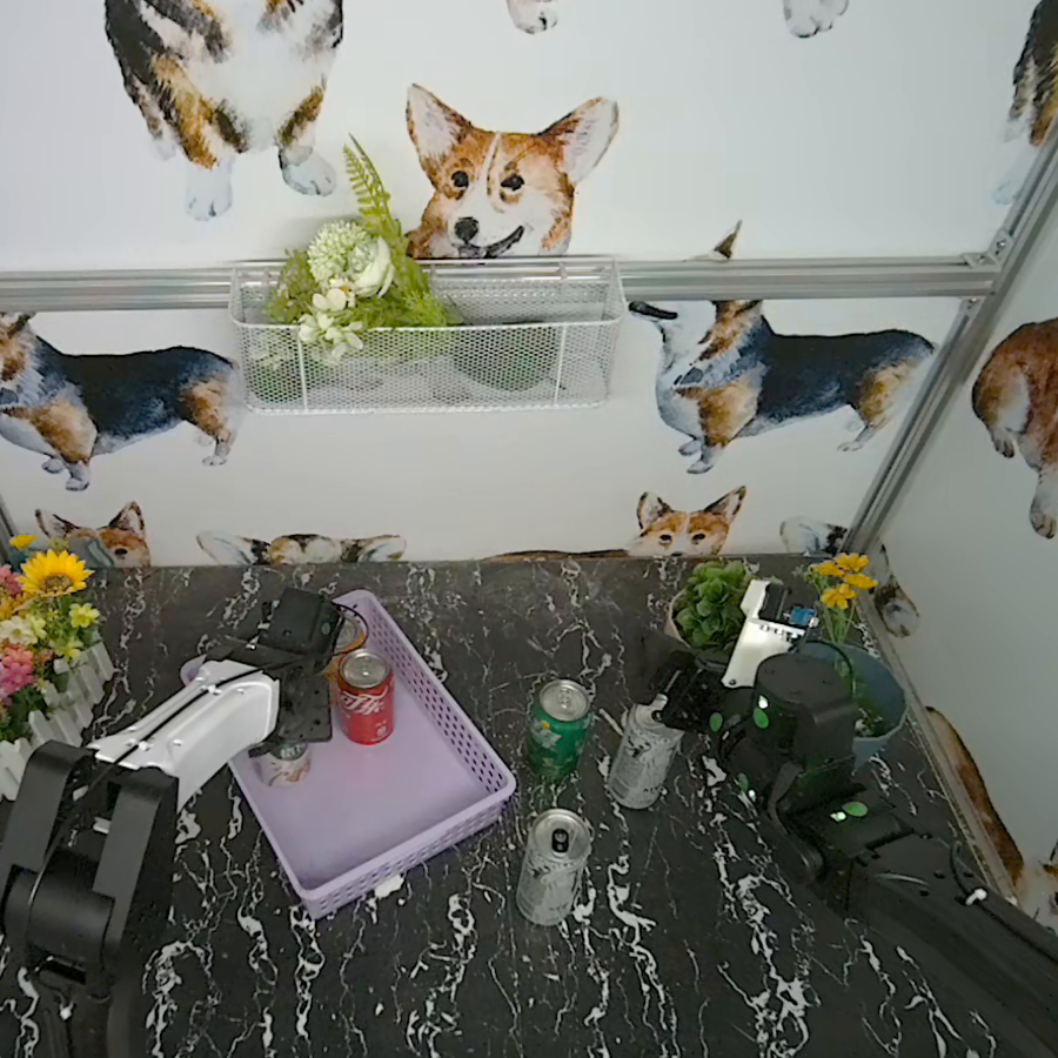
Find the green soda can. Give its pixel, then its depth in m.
(557, 732), 0.956 m
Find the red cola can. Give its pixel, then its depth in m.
(367, 676), 0.975 m
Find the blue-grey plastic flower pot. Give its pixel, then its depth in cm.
(881, 701), 98.3 cm
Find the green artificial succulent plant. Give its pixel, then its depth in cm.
(711, 607), 99.8 cm
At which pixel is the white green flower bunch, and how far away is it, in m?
(356, 276), 0.792 m
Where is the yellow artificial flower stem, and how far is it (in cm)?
(838, 578), 96.3 cm
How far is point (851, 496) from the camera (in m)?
1.204
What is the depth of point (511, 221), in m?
0.917
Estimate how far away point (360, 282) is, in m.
0.787
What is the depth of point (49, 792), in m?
0.529
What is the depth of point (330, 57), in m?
0.801
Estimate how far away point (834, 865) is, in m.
0.593
